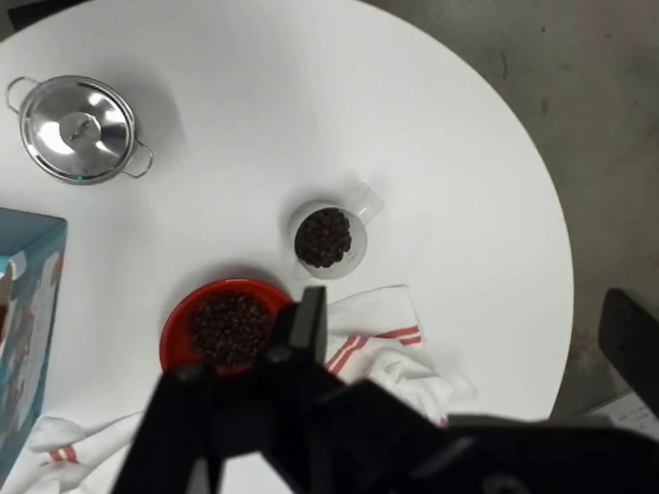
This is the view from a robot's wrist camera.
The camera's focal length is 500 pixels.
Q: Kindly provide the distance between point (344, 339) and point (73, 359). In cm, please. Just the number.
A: 32.2
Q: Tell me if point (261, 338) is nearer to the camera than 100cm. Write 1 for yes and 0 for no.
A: 1
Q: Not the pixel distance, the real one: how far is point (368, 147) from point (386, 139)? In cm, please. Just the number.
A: 2.6
